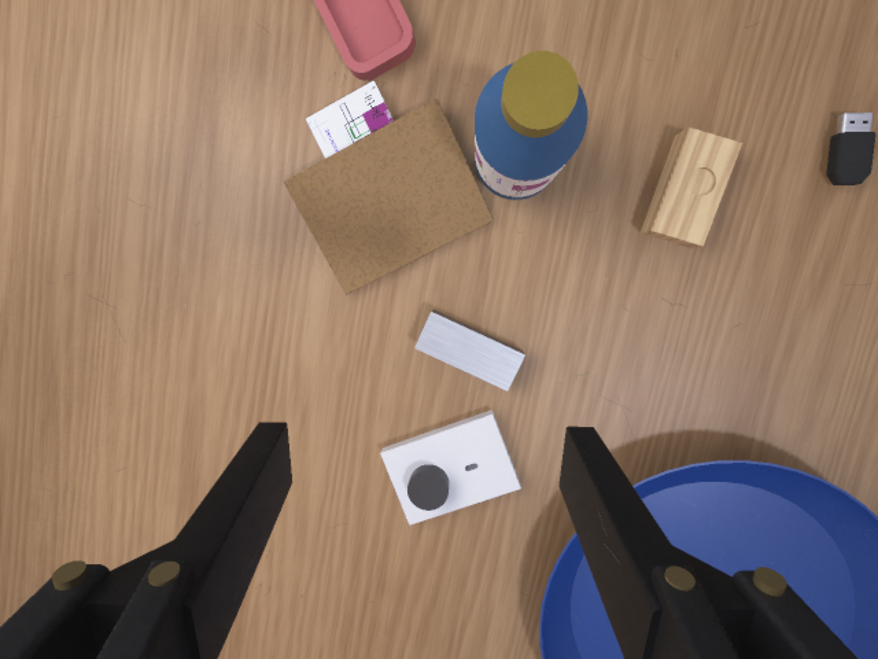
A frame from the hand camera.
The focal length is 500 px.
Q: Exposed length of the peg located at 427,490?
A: 1.1 centimetres
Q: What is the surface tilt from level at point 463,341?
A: 0°
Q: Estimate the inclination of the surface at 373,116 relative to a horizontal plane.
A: 0°
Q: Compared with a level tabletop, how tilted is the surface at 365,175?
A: 8°
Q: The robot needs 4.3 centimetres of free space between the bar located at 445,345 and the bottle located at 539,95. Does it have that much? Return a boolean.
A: true
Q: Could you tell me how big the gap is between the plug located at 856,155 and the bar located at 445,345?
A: 21.5 centimetres
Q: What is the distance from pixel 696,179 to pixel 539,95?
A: 15.3 centimetres
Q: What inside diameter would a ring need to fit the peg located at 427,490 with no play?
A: 2.8 centimetres
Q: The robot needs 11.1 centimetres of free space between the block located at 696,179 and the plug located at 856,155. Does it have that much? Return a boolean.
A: false
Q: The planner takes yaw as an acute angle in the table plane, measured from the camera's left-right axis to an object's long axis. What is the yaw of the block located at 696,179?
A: 73°
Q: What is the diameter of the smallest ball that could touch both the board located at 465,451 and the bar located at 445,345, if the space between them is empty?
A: 2.0 centimetres
